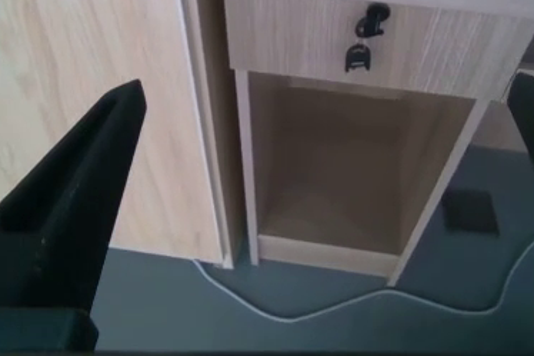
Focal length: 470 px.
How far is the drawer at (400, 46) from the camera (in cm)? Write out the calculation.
Actual size ≈ 29.3 cm
Endpoints: (227, 27), (518, 60)
Apparent size = √((518 - 227)² + (60 - 27)²) = 293 px
Distance from the camera = focal length · actual size / apparent size = 470 · 29.3 / 293 = 47.0 cm
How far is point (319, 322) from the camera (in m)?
0.896
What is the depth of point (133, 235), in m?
0.846
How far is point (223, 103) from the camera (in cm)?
62.8
